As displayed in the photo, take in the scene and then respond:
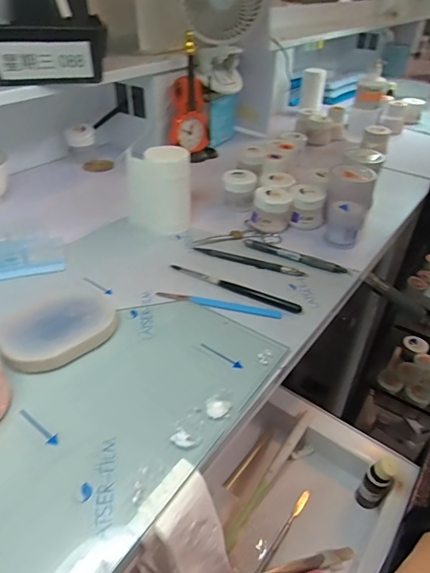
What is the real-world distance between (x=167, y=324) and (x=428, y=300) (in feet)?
1.775

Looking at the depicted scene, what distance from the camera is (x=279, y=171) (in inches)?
25.10

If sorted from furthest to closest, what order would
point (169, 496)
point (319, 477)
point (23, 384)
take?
point (319, 477)
point (23, 384)
point (169, 496)

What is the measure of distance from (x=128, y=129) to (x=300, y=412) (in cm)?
60.6

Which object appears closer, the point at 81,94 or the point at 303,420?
the point at 303,420

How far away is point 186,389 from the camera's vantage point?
351mm

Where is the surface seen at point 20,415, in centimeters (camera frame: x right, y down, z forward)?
(-15.6, 10.3, 32.8)

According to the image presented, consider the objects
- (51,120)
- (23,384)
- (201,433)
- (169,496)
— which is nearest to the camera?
(169,496)

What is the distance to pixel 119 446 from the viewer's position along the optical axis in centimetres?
30.8

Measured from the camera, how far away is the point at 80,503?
27.7 cm

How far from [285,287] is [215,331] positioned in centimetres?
11.0

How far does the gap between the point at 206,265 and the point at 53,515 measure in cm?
30.1

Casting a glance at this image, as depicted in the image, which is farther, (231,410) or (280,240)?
(280,240)

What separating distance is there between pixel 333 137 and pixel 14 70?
62.2cm

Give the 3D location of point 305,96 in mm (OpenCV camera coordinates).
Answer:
(233, -491, 1058)

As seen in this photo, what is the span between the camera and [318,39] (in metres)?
1.127

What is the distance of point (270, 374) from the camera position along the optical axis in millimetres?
376

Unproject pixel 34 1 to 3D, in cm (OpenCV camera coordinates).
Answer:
(-22.0, -34.7, 49.8)

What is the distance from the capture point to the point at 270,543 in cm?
42.1

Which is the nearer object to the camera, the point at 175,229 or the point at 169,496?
the point at 169,496

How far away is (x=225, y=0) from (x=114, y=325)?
0.590 metres

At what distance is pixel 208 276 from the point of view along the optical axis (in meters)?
0.477

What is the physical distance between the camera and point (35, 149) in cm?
73.3
